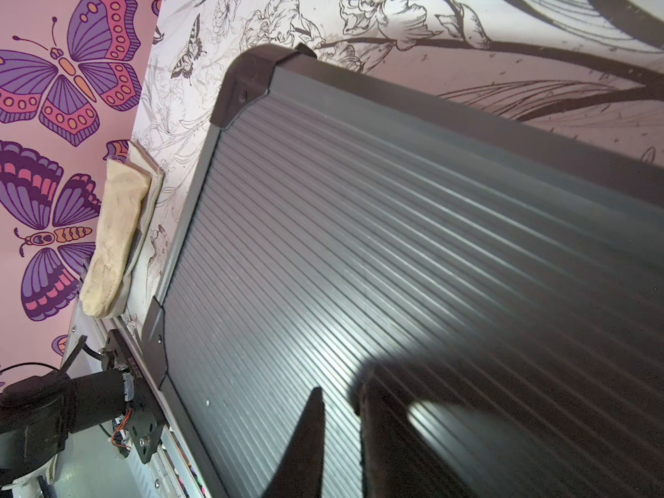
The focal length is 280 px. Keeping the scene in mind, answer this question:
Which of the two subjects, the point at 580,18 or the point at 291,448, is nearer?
the point at 291,448

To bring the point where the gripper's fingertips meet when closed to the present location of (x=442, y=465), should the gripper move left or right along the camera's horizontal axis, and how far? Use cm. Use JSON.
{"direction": "right", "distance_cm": 2.9}

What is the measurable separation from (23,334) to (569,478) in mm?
858

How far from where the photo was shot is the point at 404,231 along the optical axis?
93mm

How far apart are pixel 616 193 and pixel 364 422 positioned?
0.084m

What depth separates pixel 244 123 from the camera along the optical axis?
0.148 metres

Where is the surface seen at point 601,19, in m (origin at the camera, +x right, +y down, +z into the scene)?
(0.139, -0.110, 0.136)

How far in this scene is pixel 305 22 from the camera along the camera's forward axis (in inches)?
10.30

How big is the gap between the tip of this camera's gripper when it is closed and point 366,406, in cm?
1.5

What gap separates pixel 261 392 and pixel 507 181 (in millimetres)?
126

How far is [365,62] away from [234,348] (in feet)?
0.701

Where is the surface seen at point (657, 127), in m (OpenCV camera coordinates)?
(0.152, -0.052, 0.123)

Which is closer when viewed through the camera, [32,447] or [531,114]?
[531,114]

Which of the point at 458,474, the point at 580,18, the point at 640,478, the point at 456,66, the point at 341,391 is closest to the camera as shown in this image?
the point at 640,478

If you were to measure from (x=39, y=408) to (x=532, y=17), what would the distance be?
55.4 centimetres

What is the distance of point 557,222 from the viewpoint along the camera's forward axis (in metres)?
0.069

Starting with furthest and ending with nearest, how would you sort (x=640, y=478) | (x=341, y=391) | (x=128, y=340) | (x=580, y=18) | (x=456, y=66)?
(x=128, y=340), (x=456, y=66), (x=580, y=18), (x=341, y=391), (x=640, y=478)

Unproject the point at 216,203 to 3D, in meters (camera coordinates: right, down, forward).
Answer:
(-0.064, -0.024, 0.159)

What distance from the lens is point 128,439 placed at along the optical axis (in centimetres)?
41.4

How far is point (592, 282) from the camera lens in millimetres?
65

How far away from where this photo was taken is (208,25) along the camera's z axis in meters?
0.366

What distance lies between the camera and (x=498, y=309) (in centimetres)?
7.6

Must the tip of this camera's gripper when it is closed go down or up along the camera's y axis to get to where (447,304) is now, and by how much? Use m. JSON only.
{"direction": "up", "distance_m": 0.033}

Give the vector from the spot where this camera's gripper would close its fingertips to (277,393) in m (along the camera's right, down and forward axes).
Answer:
(-0.028, 0.010, 0.029)

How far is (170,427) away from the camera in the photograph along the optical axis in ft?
1.198
